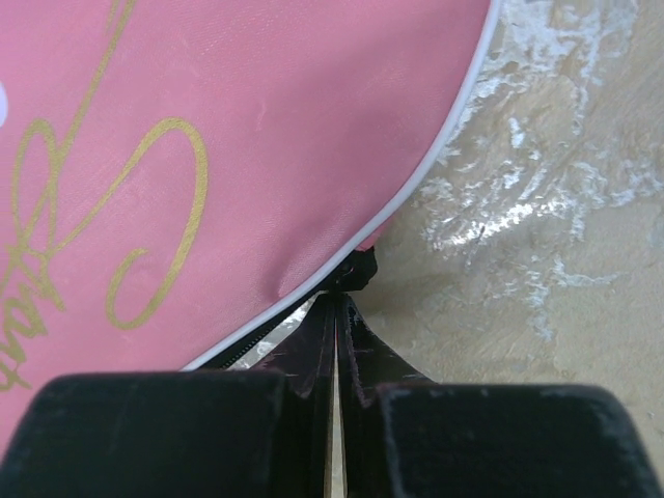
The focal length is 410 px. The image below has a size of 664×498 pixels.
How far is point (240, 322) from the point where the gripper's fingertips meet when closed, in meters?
0.036

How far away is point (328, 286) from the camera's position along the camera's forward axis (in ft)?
0.469

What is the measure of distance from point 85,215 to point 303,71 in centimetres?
10.1

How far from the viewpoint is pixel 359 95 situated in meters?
0.127

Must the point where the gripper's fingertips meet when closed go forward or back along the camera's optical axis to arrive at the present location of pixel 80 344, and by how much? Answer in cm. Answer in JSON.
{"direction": "forward", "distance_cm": 1.9}

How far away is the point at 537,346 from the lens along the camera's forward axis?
14.8 centimetres

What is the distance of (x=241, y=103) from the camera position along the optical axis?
13.4 centimetres

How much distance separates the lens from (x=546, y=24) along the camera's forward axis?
4.58 inches

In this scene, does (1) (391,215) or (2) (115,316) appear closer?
(1) (391,215)

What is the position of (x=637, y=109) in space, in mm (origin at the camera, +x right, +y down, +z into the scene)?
(89, -44, 121)

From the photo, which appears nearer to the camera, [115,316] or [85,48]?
[85,48]

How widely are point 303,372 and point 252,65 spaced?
10.0 centimetres

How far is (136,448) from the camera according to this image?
3.0 centimetres

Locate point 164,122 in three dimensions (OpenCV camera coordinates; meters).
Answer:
(-0.061, -0.046, 0.141)

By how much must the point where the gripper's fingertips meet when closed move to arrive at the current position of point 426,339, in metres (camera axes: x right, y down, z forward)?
(0.034, 0.013, 0.003)

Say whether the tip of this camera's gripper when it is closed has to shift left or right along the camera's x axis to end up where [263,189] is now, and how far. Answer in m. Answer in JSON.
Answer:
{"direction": "left", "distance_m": 0.025}

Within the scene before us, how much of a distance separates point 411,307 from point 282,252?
50 millimetres

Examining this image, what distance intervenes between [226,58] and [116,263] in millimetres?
89

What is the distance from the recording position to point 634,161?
125 millimetres

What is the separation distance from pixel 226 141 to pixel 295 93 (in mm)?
29

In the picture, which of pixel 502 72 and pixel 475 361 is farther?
pixel 475 361

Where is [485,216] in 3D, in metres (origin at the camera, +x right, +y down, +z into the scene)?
(0.048, -0.013, 0.136)

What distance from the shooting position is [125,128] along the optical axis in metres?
0.144

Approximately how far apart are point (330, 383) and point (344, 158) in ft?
0.258

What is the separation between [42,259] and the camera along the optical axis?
0.164 metres
